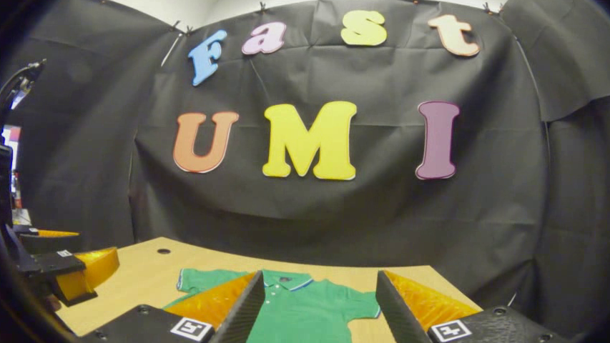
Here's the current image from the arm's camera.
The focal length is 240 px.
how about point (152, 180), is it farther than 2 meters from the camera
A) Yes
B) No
B)
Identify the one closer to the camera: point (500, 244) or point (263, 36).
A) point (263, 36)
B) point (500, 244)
B)
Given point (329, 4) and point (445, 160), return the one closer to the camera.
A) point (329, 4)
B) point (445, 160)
B)
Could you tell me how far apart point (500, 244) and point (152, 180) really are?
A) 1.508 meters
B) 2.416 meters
A)
